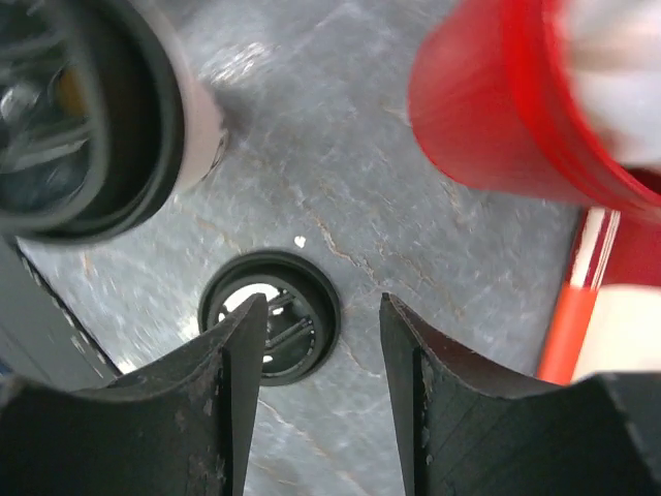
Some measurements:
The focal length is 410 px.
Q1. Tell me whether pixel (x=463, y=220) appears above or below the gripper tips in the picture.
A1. Pixel (x=463, y=220) appears above the gripper tips in the picture.

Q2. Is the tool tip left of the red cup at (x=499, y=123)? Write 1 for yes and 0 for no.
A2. 1

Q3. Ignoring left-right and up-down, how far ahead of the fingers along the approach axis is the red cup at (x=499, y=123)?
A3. That'd be 1.1 inches.

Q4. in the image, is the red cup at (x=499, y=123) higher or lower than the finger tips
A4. The red cup at (x=499, y=123) is higher in the image.

